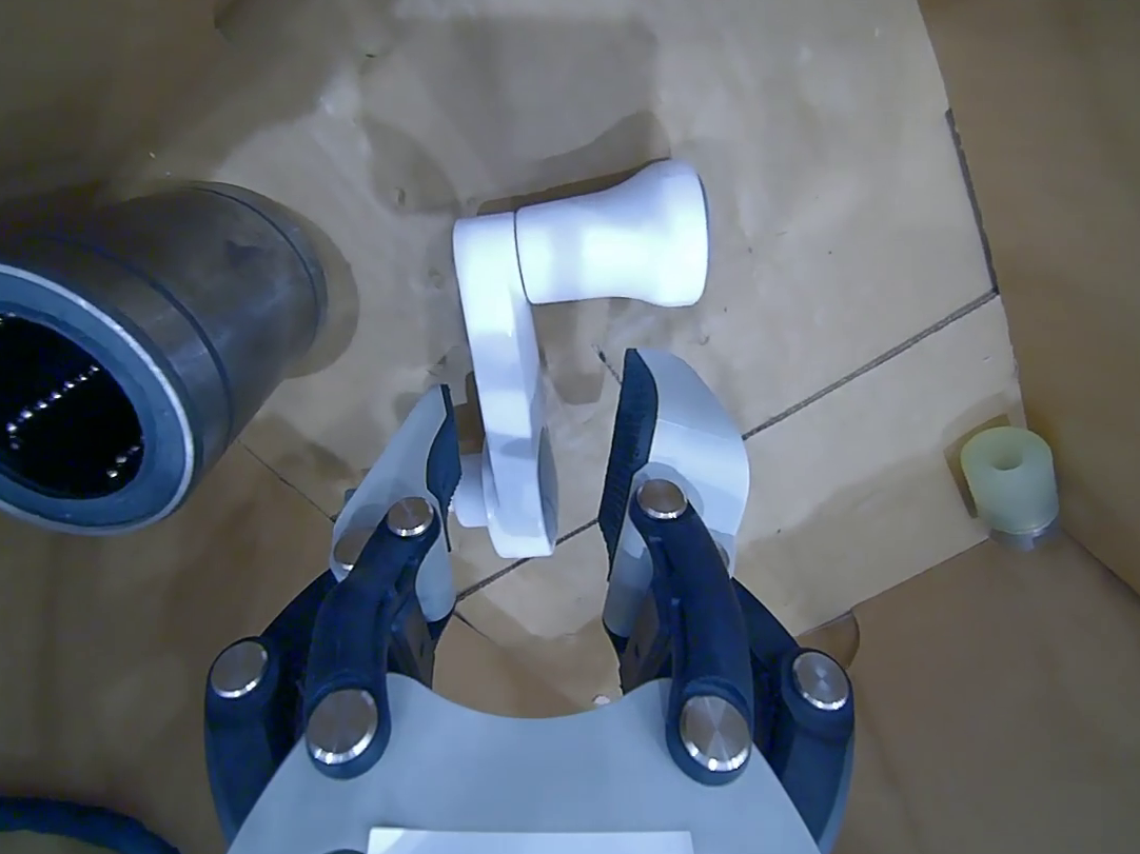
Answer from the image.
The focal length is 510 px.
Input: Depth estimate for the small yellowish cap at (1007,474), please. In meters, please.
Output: approximately 0.160 m
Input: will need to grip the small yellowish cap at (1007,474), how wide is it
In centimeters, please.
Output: approximately 2.8 cm
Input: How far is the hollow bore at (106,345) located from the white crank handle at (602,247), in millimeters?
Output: approximately 89 mm
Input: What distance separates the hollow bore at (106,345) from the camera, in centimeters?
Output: approximately 7.6 cm
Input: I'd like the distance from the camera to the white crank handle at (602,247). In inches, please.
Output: approximately 4.4 in
